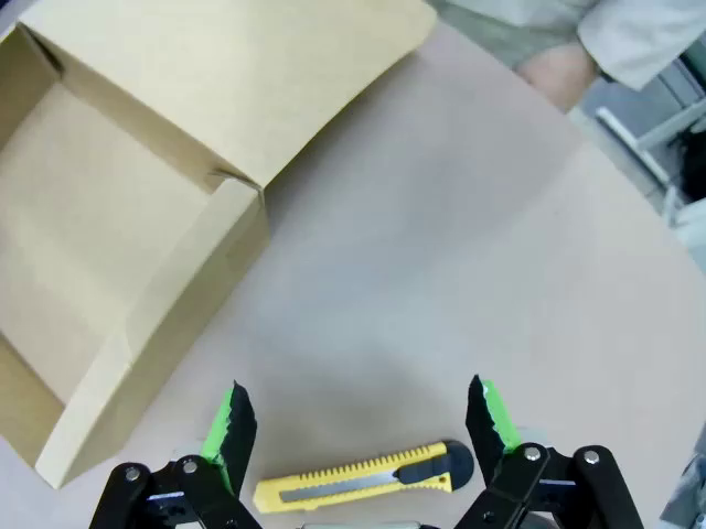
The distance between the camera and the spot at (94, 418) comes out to 14.2 centimeters.
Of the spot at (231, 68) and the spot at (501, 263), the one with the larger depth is the spot at (501, 263).
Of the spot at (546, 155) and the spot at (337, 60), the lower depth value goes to the spot at (337, 60).
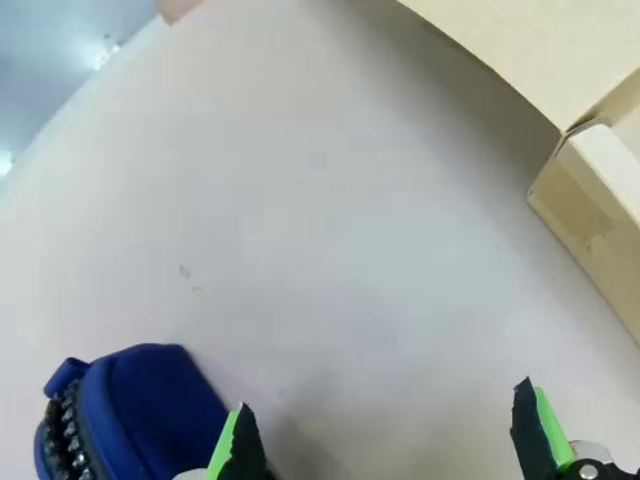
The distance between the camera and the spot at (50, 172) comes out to 31.1 centimeters.
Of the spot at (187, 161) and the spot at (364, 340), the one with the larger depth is the spot at (187, 161).
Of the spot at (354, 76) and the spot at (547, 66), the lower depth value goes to the spot at (547, 66).
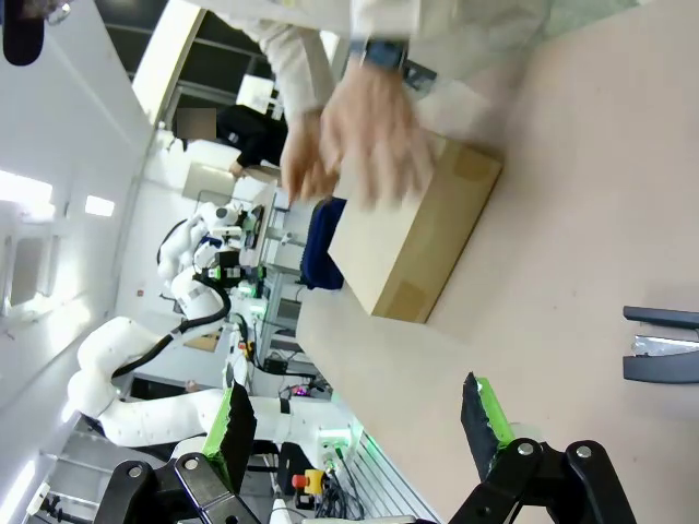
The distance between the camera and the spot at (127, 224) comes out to 525.4 centimeters.
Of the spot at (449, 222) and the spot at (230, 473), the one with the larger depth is the spot at (449, 222).
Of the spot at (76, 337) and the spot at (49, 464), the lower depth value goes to the spot at (49, 464).
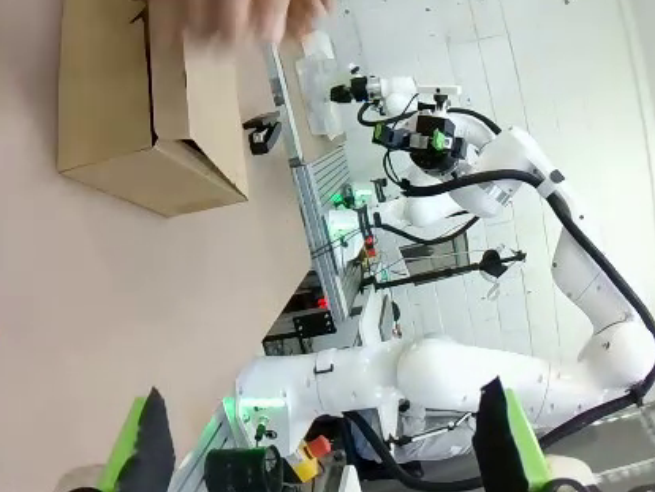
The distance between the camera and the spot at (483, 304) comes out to 349.0 centimeters.
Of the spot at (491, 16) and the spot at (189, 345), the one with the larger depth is the spot at (491, 16).
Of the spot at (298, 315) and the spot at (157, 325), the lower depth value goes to the spot at (157, 325).
